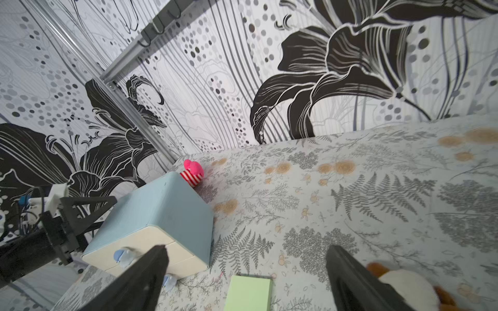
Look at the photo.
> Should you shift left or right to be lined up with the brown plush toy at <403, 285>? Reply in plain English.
The lateral correction needed for the brown plush toy at <403, 285> is to the right.
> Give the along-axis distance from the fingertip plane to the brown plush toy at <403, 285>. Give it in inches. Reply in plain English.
In the pointing direction, the distance still to close between the jaws and the brown plush toy at <403, 285> is 2.0 in.
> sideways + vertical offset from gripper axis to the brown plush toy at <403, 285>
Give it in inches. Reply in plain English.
The sideways and vertical offset from the gripper's axis to the brown plush toy at <403, 285> is 6.8 in to the right and 4.7 in down.
